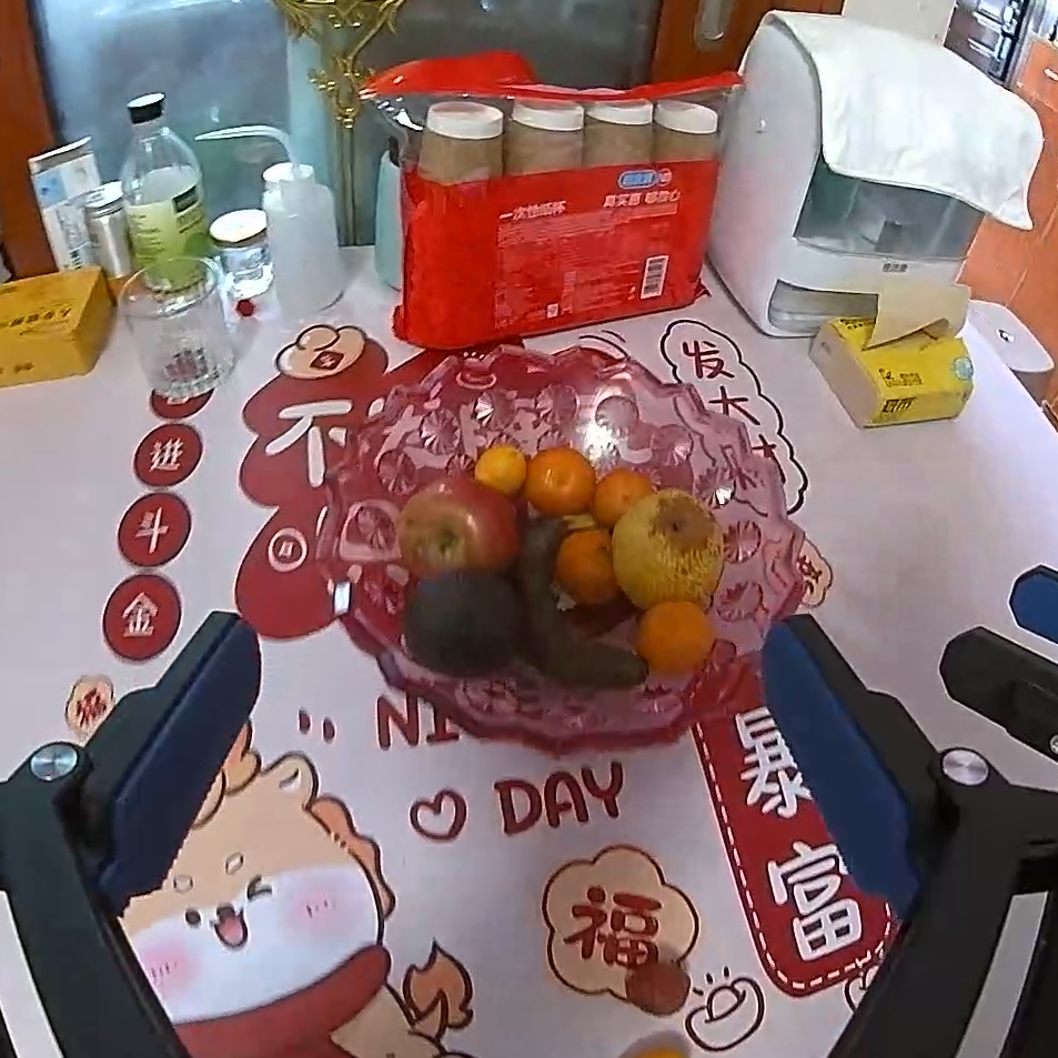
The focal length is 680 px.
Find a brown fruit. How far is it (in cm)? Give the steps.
Position in the image: (669, 538)
Edges: (612, 552), (723, 544)
Size in the image = √((723 − 612)² + (552 − 544)²) = 111 px
Actual size ≈ 6.2 cm
Depth = focal length × actual size ÷ size in the image = 680 × 6.2 ÷ 111 = 38.0 cm
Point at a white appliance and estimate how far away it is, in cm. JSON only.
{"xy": [805, 243], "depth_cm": 51.3}
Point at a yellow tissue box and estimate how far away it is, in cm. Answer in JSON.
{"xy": [40, 329], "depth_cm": 47.8}
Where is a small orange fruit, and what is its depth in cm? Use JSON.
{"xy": [675, 634], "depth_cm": 32.5}
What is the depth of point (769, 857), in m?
0.302
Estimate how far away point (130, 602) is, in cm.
37.8
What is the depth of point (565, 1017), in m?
0.242
